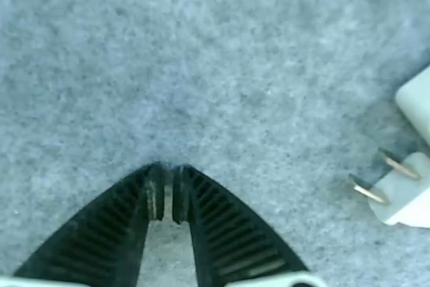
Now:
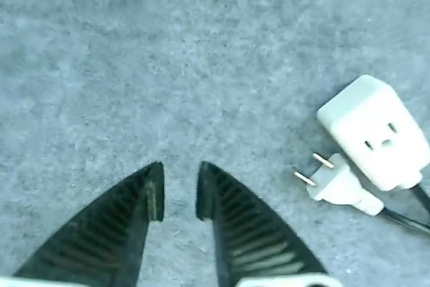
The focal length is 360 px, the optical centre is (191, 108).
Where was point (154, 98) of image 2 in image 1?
[128, 79]
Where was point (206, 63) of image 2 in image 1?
[212, 18]
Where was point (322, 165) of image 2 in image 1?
[393, 170]
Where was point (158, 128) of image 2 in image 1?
[139, 125]
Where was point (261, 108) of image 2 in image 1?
[302, 87]
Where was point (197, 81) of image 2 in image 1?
[197, 49]
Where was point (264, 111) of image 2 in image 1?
[307, 91]
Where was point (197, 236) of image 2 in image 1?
hidden
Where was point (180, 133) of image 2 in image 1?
[174, 131]
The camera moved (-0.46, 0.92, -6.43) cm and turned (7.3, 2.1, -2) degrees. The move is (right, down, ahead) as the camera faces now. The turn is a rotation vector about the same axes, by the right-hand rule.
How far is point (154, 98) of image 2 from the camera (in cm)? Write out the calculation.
Match in image 1: (128, 79)
Lens distortion: small
Without the rotation = (128, 79) rotated by (-7.3, -2.1, 2) degrees = (115, 122)
Shift in x = 115 − 154 = -39 px
Pixels from centre = 115 − 191 = -76 px
Depth = (focal length × move right − pixels from centre × move ahead) ÷ shift = (360 × (-0.46) − (-76) × (-6.43)) ÷ (-39) = (-165.6 − 488.68) ÷ (-39) = -654.28 ÷ (-39) = 16.8 cm
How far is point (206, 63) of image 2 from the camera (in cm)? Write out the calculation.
Match in image 1: (212, 18)
Lens distortion: small
Without the rotation = (212, 18) rotated by (-7.3, -2.1, 2) degrees = (201, 66)
Shift in x = 201 − 206 = -5 px, too small to triangulate
Estimated depth ≈ 16.7 cm
